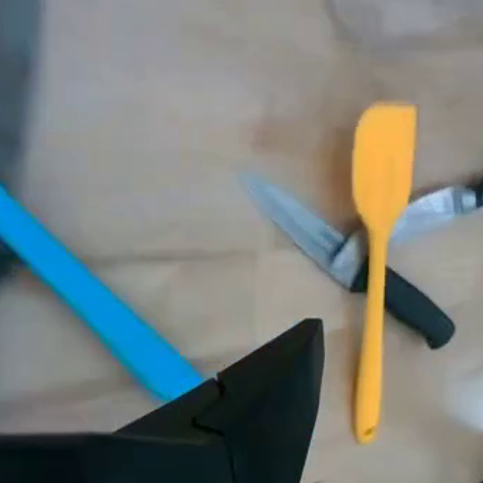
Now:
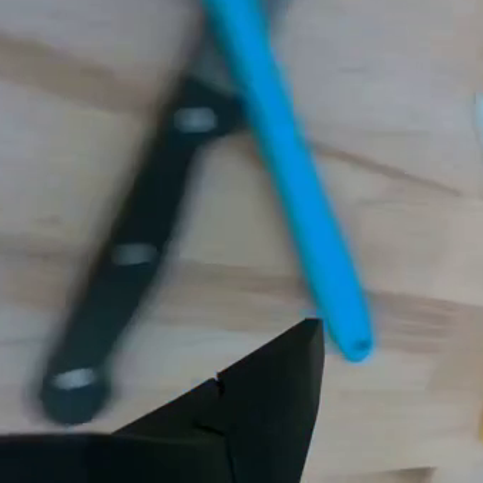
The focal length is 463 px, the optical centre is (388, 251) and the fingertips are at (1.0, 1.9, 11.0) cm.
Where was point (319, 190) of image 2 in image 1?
[110, 294]
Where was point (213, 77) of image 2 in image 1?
out of view
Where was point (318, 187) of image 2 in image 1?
[108, 292]
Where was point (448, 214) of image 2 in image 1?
[248, 273]
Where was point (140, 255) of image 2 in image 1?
out of view
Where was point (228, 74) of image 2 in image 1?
out of view
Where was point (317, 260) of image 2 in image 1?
[131, 352]
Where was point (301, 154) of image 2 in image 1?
[80, 273]
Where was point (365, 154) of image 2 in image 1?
[147, 251]
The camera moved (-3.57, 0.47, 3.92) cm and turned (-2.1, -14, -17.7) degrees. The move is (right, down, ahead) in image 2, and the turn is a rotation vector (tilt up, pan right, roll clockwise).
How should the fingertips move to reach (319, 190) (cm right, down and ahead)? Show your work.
Match in image 1: (110, 294)
Lens distortion: small
Without the rotation = (110, 294) rotated by (2.1, 14, 17.7) degrees = (248, 212)
Parallax in x = 248 - 319 = -71 px
Pixels from centre = 248 - 388 = -140 px
Depth = (focal length * move right - pixels from centre * move ahead) / parallax = (463 * (-3.57) - (-140) * 3.92) / (-71) = (-1652.91 - (-548.8)) / (-71) = -1104.11 / (-71) = 15.6 cm
Right of the camera = (x - centre x) * depth / focal length = (319 - 388) * 15.6 / 463 = -2.3 cm
Down from the camera = (y - centre y) * depth / focal length = (190 - 251) * 15.6 / 463 = -2.1 cm
From the fingertips = (right, down, depth) - fingertips = (-2.3, -2.1, 15.6) - (1.0, 1.9, 11.0) = (-3.3, -4.0, 4.6) cm
Would closing now pinch that exact spot? no
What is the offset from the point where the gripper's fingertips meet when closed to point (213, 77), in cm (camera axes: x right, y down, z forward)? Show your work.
Match in image 1: out of view, so can't triangulate
Depth ≈ 12.3 cm
Right of the camera = (x - centre x) * depth / focal length = (213 - 388) * 12.3 / 463 = -4.6 cm
Down from the camera = (y - centre y) * depth / focal length = (77 - 251) * 12.3 / 463 = -4.6 cm
From the fingertips = (right, down, depth) - fingertips = (-4.6, -4.6, 12.3) - (1.0, 1.9, 11.0) = (-5.6, -6.5, 1.3) cm
Would closing now pinch that exact spot? no
